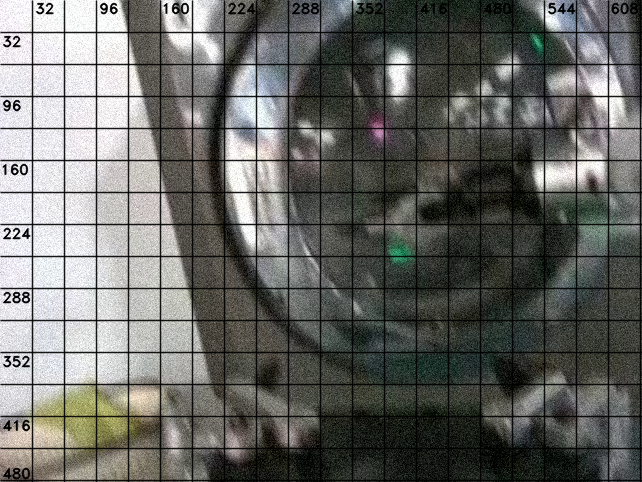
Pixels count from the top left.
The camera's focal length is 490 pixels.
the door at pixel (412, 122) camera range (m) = 0.606
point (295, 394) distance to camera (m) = 0.620
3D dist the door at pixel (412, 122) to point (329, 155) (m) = 0.112
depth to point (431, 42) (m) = 0.597
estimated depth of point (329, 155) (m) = 0.605
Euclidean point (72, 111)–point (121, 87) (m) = 0.130
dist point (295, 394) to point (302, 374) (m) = 0.027
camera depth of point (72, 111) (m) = 1.251
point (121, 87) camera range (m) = 1.269
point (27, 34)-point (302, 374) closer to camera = point (302, 374)
